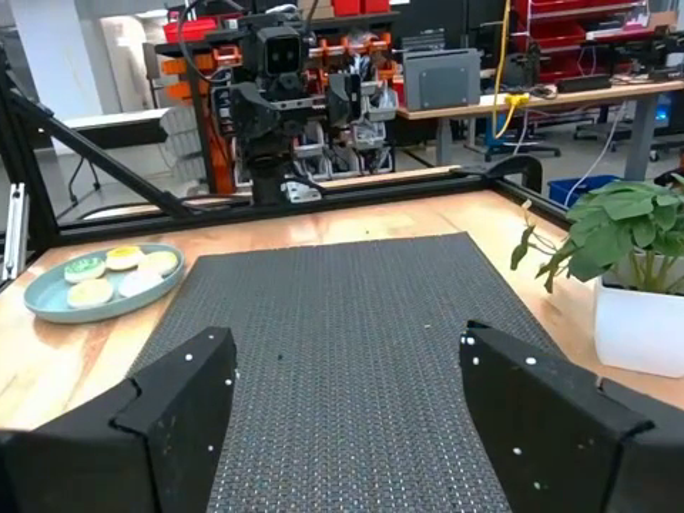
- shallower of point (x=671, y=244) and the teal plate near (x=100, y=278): point (x=671, y=244)
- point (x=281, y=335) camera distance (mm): 420
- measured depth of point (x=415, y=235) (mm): 620
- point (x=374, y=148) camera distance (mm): 2300
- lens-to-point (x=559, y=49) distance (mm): 3695
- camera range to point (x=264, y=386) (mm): 356
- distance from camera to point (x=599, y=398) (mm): 71
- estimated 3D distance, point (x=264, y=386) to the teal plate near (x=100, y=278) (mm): 319
